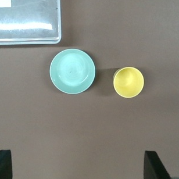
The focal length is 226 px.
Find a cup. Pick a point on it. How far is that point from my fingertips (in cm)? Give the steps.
Where the fingertips would meet: pixel (77, 164), depth ≈ 16.4 cm
Cup: pixel (128, 82), depth ≈ 62.2 cm
Forward = object depth - fingertip depth = 62.2 - 16.4 = 45.8 cm
Right of the fingertips ≈ 11.0 cm
Down from the fingertips ≈ -5.4 cm
Distance = √(forward² + right² + down²) = √(45.8² + 11.0² + (-5.4)²) = 47.4 cm
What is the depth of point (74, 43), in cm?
62.6
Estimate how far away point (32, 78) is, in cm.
63.7
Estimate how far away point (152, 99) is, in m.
0.657
